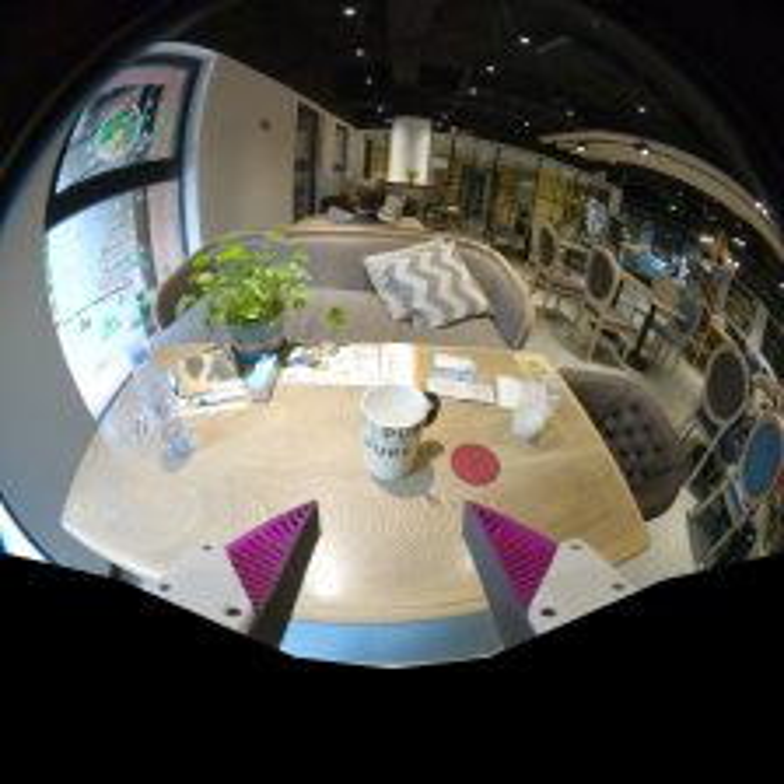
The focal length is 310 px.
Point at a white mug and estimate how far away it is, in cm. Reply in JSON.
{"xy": [400, 428], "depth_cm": 38.1}
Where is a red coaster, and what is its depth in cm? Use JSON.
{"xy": [474, 460], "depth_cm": 51.1}
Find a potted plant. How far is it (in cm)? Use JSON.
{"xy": [253, 295], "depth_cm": 54.2}
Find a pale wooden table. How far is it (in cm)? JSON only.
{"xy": [211, 526], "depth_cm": 35.8}
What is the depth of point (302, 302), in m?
0.675
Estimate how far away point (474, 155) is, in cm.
452.7
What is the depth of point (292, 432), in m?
0.524
